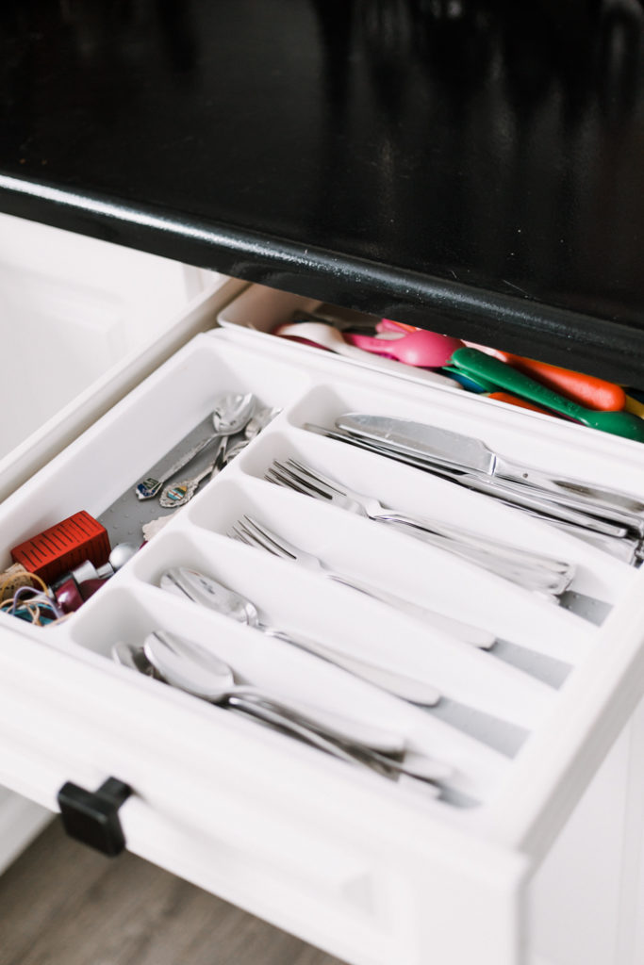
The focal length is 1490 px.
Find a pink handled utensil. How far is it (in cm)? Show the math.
Position in the image: (409, 347)
Endpoints: (345, 339), (461, 348)
Apparent size = sqrt((461 - 345)^2 + (348 - 339)^2) = 116 px
Physical size: about 8.0 cm
Depth = focal length * physical size / apparent size = 1490 * 8.0 / 116 = 102.8 cm
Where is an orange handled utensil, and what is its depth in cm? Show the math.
Position in the image: (566, 380)
Endpoints: (466, 344), (624, 403)
Apparent size = sqrt((624 - 466)^2 + (403 - 344)^2) = 169 px
Physical size: about 11.0 cm
Depth = focal length * physical size / apparent size = 1490 * 11.0 / 169 = 97.0 cm
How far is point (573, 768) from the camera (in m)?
0.717
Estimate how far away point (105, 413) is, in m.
0.970
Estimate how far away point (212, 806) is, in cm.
73.0
